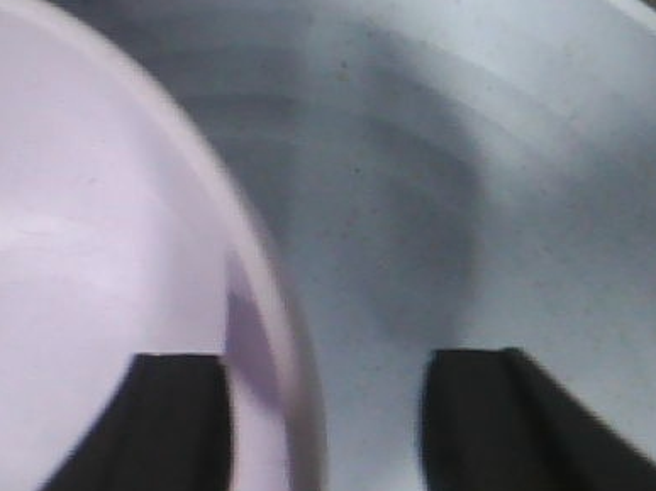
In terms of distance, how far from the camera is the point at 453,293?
5.77 inches

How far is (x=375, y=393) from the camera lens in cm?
14.9

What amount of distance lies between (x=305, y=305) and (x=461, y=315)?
0.091 feet

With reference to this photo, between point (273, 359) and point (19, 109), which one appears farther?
point (19, 109)

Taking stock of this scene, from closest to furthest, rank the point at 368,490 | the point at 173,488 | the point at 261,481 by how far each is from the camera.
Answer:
the point at 173,488, the point at 261,481, the point at 368,490

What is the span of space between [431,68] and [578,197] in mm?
32

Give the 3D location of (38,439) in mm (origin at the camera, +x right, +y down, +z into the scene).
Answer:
(-51, 34, 152)

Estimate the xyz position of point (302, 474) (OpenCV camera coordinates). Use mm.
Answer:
(-3, 26, 97)

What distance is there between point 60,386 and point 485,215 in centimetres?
8.1

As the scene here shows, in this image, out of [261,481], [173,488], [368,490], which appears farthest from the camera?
[368,490]

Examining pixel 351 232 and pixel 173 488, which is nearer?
pixel 173 488

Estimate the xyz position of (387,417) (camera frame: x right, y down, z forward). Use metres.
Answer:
(0.010, 0.030, 0.148)

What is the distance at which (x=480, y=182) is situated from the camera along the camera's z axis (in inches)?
5.64

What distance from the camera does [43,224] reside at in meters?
0.151

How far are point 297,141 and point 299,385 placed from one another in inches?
2.56

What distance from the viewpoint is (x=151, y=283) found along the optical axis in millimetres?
147

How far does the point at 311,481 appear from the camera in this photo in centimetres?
9.7

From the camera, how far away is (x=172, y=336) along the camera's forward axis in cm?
14.6

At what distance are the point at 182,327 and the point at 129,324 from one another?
11mm

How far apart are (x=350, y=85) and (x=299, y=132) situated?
13 millimetres

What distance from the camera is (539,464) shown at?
0.090 metres

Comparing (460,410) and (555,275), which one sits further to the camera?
(555,275)

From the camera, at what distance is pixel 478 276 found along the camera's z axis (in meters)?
0.145
